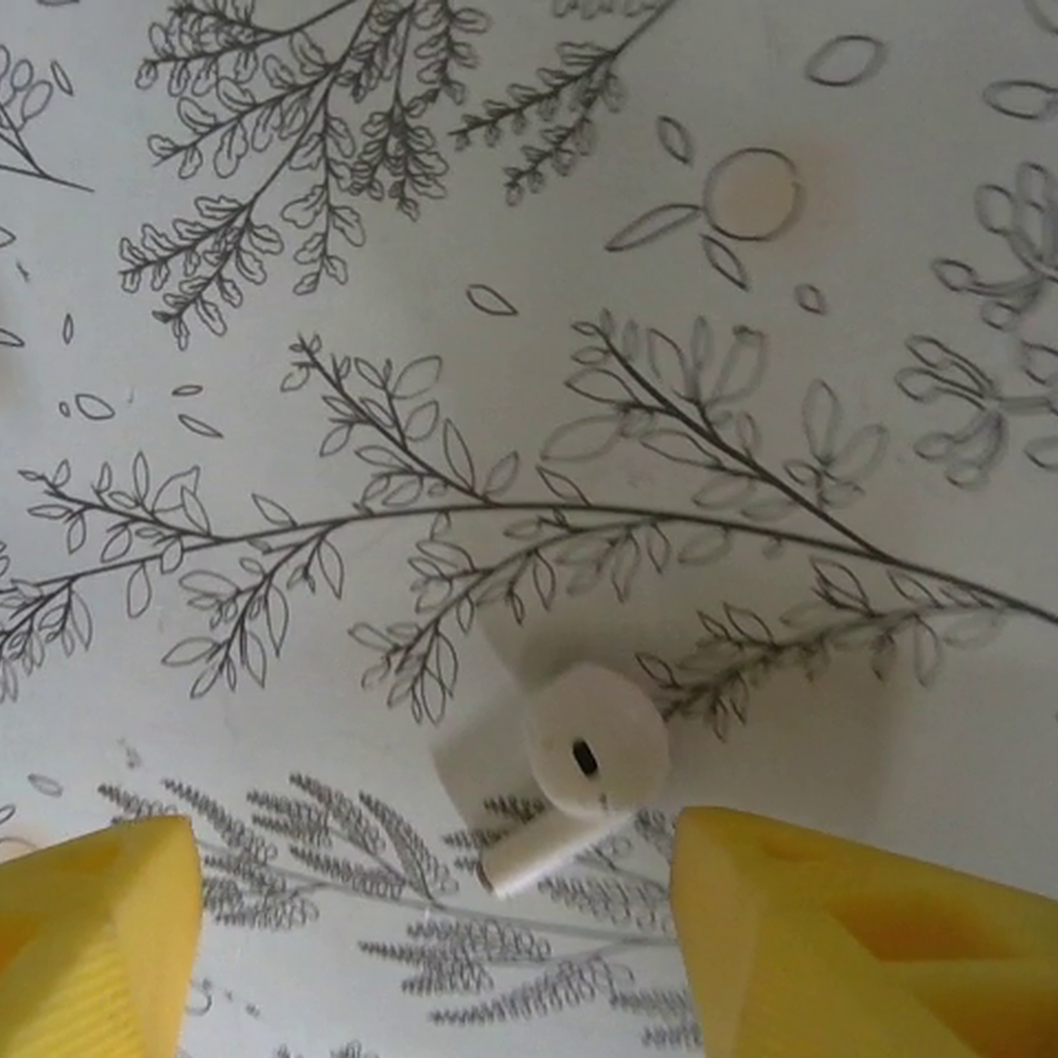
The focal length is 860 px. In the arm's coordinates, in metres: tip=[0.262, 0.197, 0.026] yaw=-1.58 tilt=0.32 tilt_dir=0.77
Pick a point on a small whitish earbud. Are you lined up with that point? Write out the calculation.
Small whitish earbud: pixel (594, 732)
Spot straight below the gripper: (464, 787)
Error right in the picture ≈ 0.016 m
Error up in the picture ≈ 0.009 m
Picture right, in the arm's axes = (cos(yaw), sin(yaw)) = (cos(-1.58), sin(-1.58)) = (-0.009, -1.000)
Picture up, in the arm's axes = (-sin(yaw), cos(yaw)) = (1.000, -0.009)
Move = error right × picture right + error up × picture up = 0.016 × (-0.009, -1.000) + 0.009 × (1.000, -0.009) = (0.009, -0.016) m
New position = tip + move = (0.262, 0.197) + (0.009, -0.016) = (0.271, 0.181) m
Length of the move = √(0.009² + (-0.016)²) = 0.018 m
Lined up (within 0.02 m)? 0.018 < 0.02, so yes
